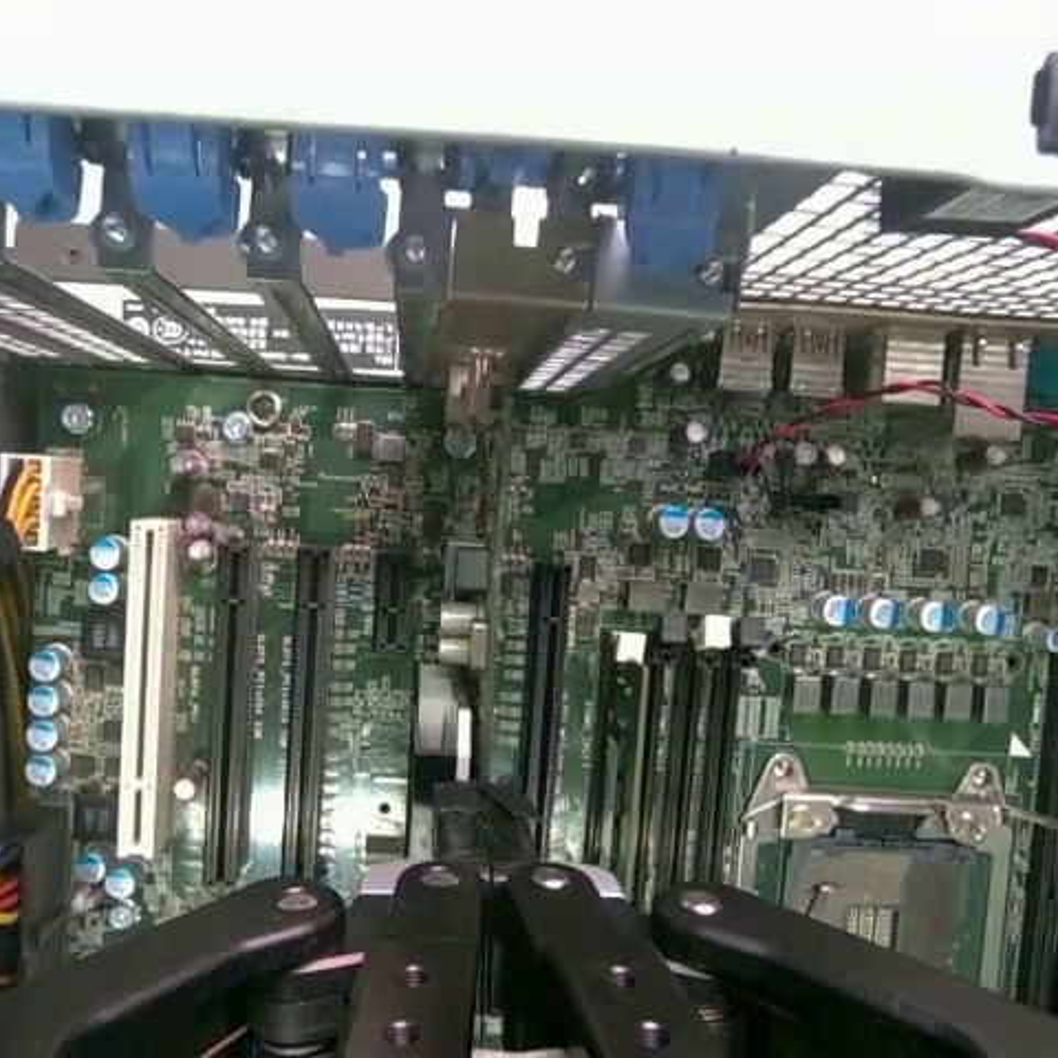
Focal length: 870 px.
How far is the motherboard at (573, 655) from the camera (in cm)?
23.4
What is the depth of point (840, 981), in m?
0.085
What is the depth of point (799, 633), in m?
0.233
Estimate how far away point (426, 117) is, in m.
0.076
